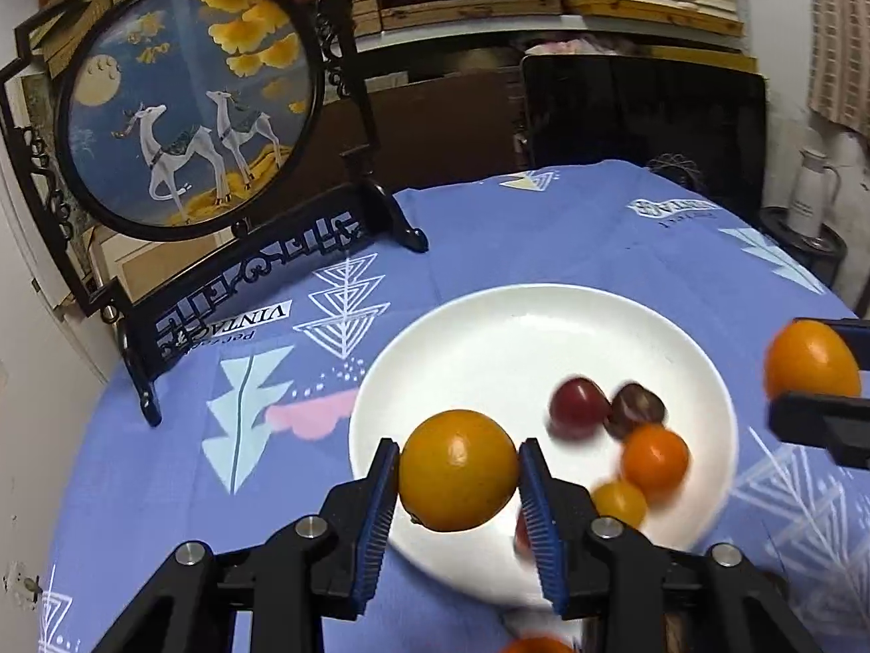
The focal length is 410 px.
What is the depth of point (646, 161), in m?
1.10
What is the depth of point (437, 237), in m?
0.52
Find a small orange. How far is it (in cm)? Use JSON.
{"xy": [807, 358], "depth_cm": 8.7}
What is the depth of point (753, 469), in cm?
22.0
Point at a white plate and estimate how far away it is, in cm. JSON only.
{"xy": [494, 352], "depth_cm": 32.9}
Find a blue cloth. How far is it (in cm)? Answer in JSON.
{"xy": [247, 451], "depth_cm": 29.7}
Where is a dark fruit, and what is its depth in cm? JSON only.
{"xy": [579, 409], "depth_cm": 24.1}
